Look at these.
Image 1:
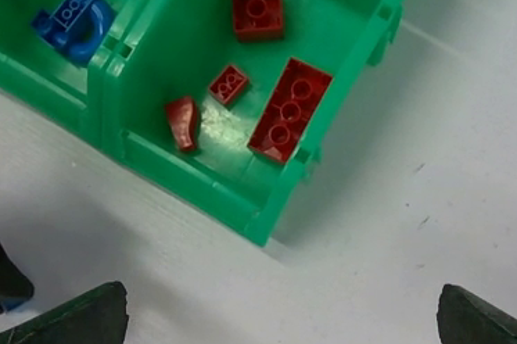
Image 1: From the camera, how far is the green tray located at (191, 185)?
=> 13.0 inches
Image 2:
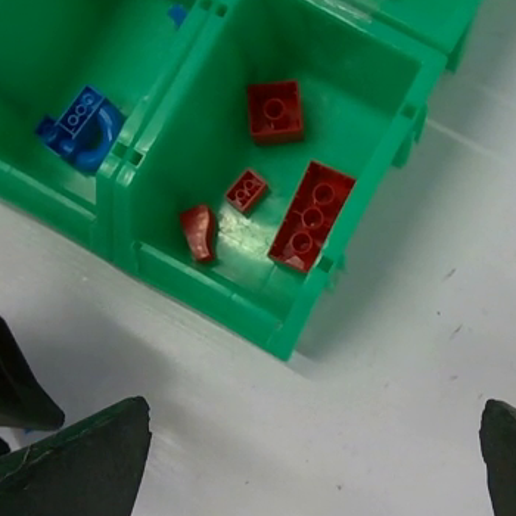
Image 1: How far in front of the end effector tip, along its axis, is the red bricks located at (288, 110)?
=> 7.9 inches
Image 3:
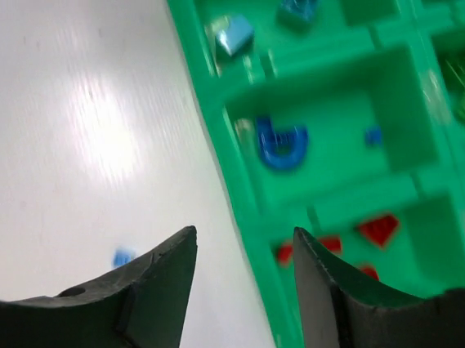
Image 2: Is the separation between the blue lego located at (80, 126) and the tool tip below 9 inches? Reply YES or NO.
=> NO
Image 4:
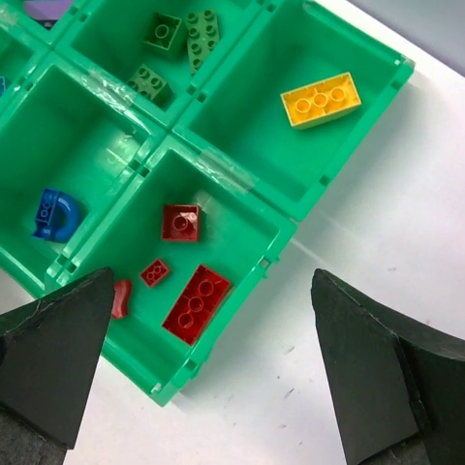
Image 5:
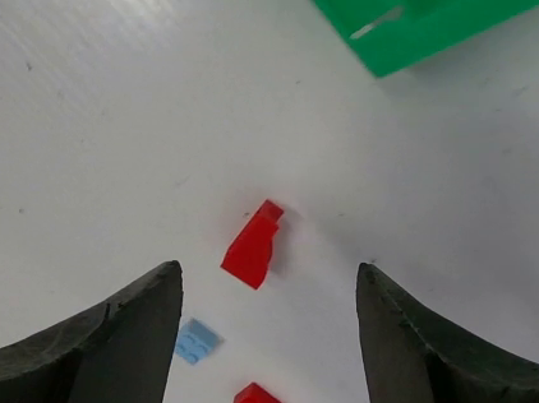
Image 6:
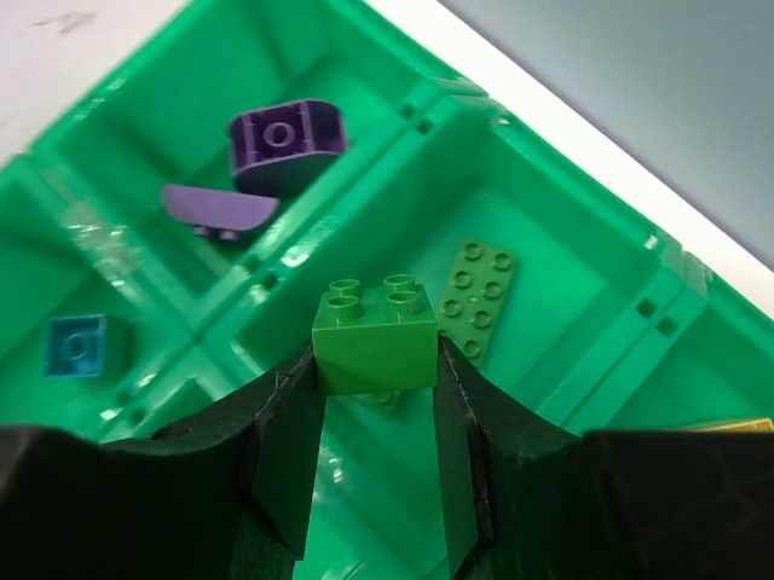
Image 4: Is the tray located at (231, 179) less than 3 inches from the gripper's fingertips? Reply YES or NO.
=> NO
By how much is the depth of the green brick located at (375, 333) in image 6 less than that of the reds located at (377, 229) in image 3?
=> 7.3 inches
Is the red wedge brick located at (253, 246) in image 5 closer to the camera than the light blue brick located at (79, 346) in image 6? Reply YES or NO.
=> YES
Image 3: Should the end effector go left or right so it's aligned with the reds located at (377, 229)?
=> right
